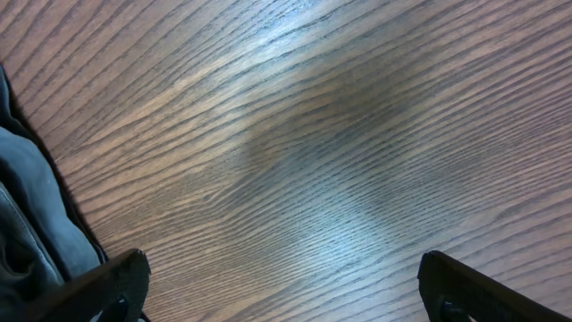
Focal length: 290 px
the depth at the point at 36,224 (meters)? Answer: Roughly 0.227 m.
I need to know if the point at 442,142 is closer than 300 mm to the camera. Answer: Yes.
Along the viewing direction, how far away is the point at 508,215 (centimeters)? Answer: Roughly 18.1 cm.
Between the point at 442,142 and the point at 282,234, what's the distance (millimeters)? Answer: Roughly 120 mm.
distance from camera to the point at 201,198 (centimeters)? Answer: Roughly 20.4 cm.
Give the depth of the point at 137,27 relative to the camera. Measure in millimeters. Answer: Roughly 170 mm.
